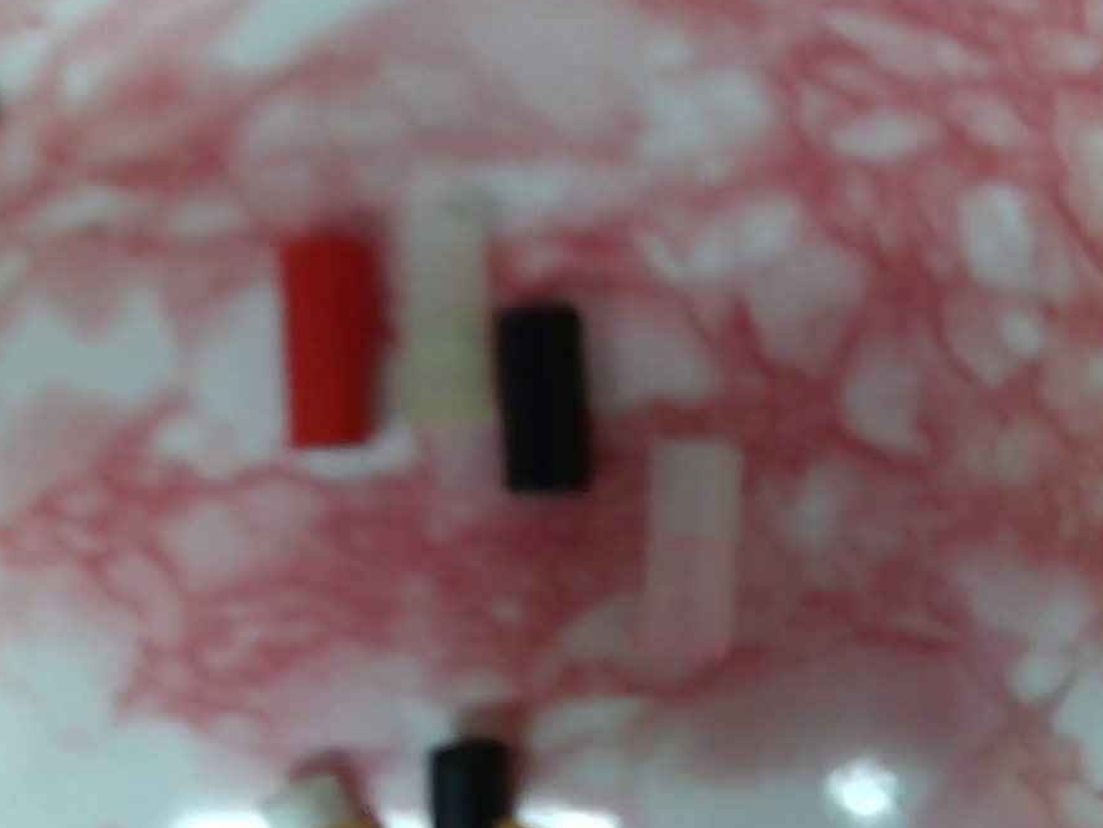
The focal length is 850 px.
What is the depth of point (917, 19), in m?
0.133
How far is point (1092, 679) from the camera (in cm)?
12.1
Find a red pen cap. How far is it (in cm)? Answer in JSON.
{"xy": [332, 271], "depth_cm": 14.6}
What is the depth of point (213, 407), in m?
0.166
